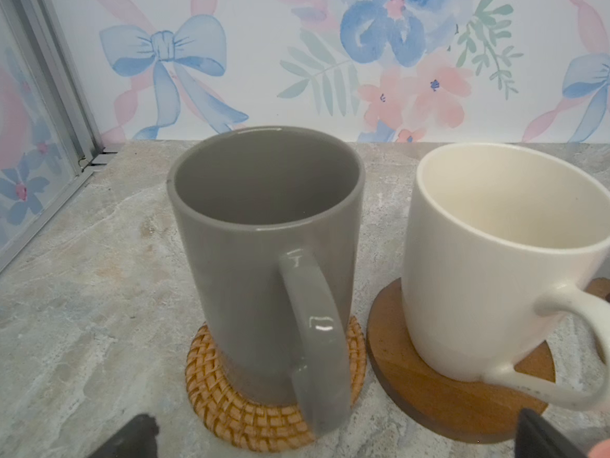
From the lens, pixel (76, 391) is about 20.2 centimetres away.
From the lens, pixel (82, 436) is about 18.4 centimetres away.
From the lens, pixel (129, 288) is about 25.8 centimetres away.
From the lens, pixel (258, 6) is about 38.6 centimetres away.
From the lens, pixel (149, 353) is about 21.8 centimetres away.
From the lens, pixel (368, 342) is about 21.0 centimetres away.
